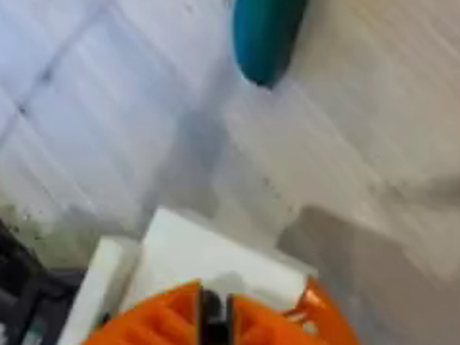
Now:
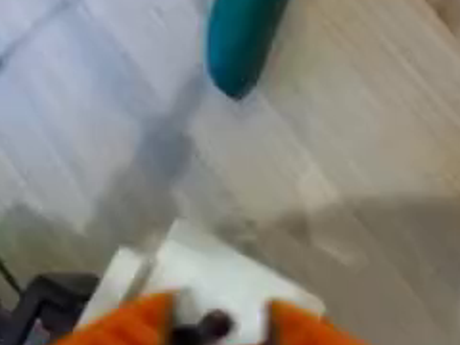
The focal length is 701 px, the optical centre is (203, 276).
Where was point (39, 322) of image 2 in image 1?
[38, 314]
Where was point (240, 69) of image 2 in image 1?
[267, 56]
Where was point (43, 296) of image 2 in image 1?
[40, 288]
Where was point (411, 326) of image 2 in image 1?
[459, 304]
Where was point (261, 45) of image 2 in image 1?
[286, 31]
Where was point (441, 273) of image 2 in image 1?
out of view
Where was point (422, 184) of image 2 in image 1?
out of view
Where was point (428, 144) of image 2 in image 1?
out of view
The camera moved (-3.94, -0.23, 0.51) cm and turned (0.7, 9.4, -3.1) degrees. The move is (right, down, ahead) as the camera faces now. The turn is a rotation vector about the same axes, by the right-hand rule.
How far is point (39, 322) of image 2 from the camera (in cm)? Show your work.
Match in image 1: (38, 314)
Lens distortion: small
Corrected for the turn = (38, 314) rotated by (-0.7, -9.4, 3.1) degrees = (-92, 312)
Parallax in x = -92 - 39 = -131 px
Pixels from centre = -92 - 203 = -295 px
Depth = (focal length * move right - pixels from centre * move ahead) / parallax = (701 * (-3.94) - (-295) * 0.51) / (-131) = (-2761.94 - (-150.45)) / (-131) = -2611.49 / (-131) = 19.9 cm
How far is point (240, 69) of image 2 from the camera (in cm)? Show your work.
Match in image 1: (267, 56)
Lens distortion: small
Corrected for the turn = (267, 56) rotated by (-0.7, -9.4, 3.1) degrees = (163, 67)
Parallax in x = 163 - 240 = -77 px
Pixels from centre = 163 - 203 = -40 px
Depth = (focal length * move right - pixels from centre * move ahead) / parallax = (701 * (-3.94) - (-40) * 0.51) / (-77) = (-2761.94 - (-20.4)) / (-77) = -2741.54 / (-77) = 35.6 cm
